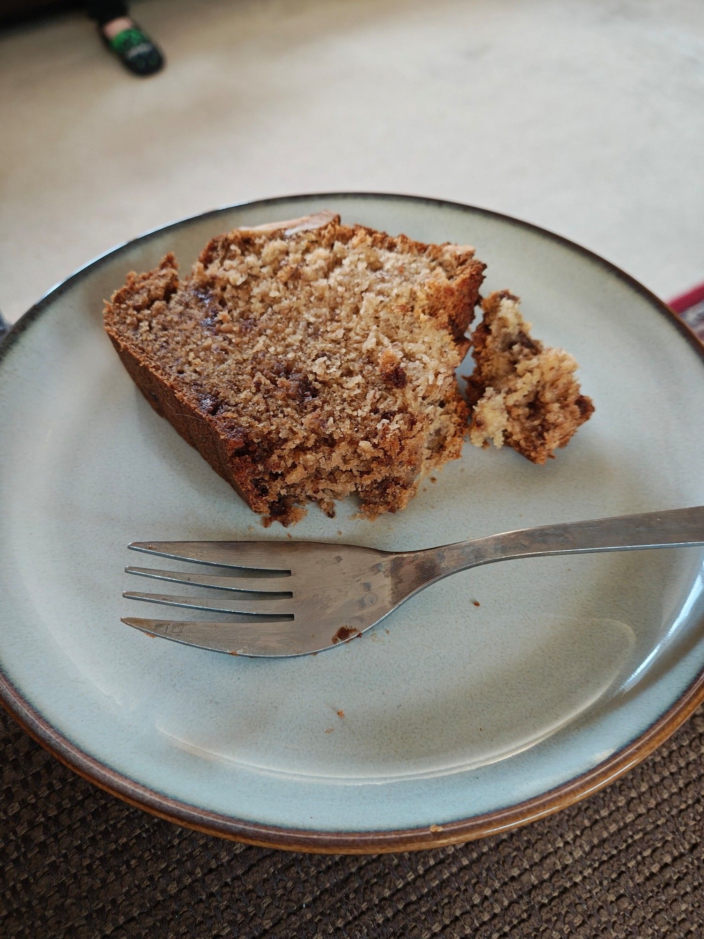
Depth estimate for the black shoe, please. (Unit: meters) ~1.89m
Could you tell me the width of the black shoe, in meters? ~0.08m
